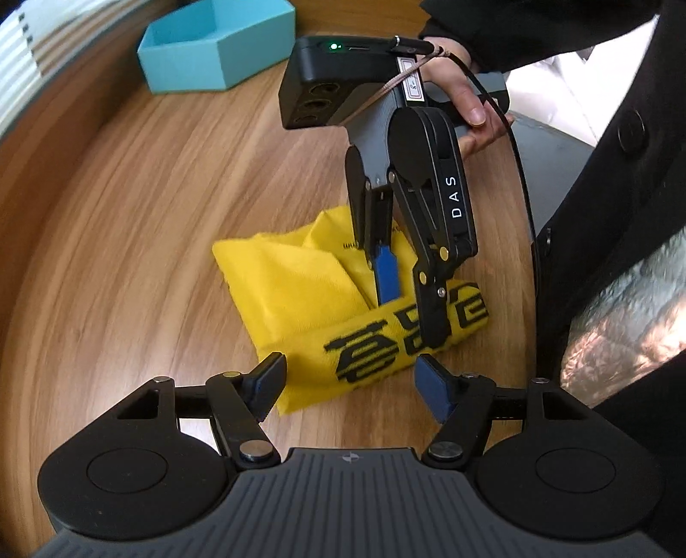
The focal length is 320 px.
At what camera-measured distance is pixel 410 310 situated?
198 millimetres

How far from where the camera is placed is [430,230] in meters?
0.158

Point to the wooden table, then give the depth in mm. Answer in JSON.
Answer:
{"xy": [129, 215], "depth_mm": 281}

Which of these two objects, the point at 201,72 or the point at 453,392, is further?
the point at 201,72

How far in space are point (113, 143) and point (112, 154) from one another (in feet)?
0.093

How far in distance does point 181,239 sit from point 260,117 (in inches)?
7.31

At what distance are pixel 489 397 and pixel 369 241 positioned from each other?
0.489ft

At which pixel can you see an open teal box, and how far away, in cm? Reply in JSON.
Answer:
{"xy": [215, 47], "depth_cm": 29.7}

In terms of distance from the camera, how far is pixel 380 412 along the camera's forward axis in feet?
0.731

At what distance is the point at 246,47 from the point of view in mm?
332

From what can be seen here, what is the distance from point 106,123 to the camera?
34.2 centimetres

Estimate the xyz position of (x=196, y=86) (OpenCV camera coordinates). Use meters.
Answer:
(-0.225, -0.279, 0.356)

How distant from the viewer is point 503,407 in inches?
3.48

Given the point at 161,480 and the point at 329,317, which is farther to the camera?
the point at 329,317

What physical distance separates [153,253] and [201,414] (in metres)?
0.238

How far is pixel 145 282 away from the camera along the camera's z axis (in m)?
0.255

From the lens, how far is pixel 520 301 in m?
0.269

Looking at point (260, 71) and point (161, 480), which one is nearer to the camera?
point (161, 480)

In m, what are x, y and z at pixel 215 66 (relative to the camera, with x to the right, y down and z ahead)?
(-0.184, -0.284, 0.326)
